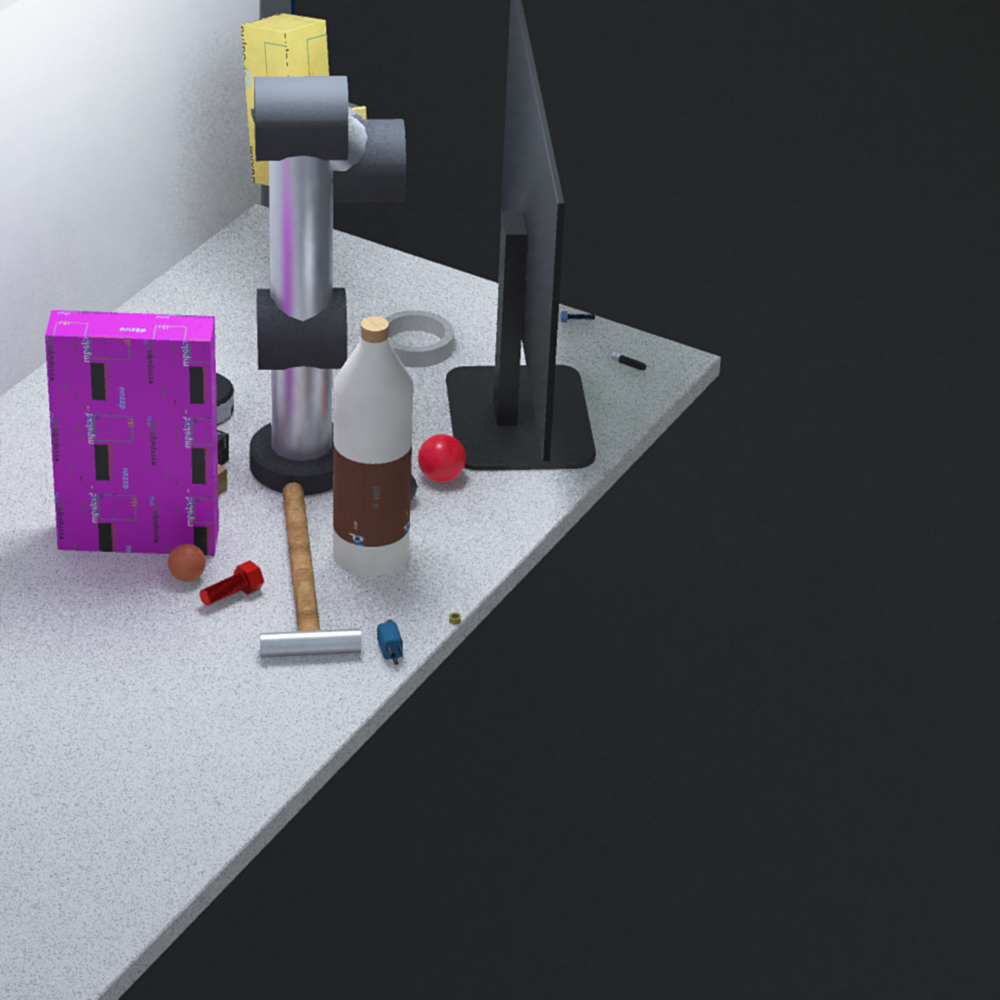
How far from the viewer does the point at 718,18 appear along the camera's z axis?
21.001ft

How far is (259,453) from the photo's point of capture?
351.8 cm

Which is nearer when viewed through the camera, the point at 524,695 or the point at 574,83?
the point at 524,695

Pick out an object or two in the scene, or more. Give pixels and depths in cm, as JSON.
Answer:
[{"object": "bolt", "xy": [235, 583], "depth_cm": 333.1}]

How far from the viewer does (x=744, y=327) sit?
5.381 m

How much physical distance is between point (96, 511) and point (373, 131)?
533 millimetres

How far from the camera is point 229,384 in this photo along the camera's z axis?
11.929ft

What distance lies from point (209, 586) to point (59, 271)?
22.38 inches

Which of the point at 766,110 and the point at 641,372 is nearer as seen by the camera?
the point at 641,372

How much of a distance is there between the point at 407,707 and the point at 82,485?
1208mm

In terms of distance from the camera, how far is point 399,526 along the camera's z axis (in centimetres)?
336.7

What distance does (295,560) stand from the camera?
3368 mm

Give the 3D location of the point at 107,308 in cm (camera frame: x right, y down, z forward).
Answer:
(-50.4, -24.6, 381.3)

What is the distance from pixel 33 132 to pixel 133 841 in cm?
96.3

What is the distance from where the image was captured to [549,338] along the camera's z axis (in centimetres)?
327.7

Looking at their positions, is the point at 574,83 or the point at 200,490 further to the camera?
the point at 574,83

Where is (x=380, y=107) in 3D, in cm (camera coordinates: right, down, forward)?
(-24.2, -79.5, 601.2)

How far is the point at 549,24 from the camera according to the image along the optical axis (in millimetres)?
6346
